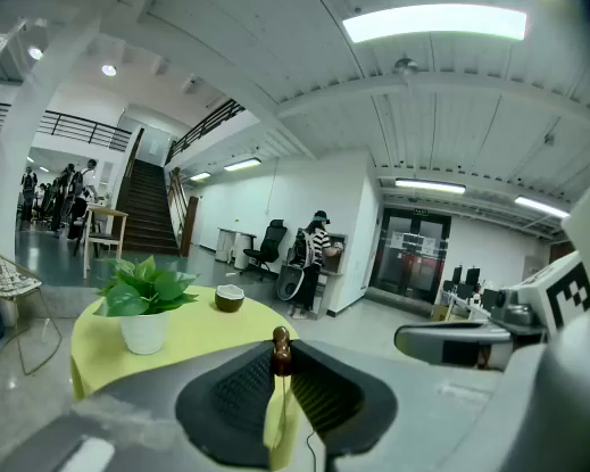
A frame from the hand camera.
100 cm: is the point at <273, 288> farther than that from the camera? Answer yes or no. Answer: Yes.
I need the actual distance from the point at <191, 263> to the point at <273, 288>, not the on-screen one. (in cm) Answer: 147.2 cm.
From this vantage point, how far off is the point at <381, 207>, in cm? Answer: 413.7 cm.
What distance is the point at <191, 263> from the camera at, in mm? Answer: 2570 mm.
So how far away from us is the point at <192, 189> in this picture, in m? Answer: 4.866 m.
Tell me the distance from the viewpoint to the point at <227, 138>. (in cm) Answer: 261.3 cm.
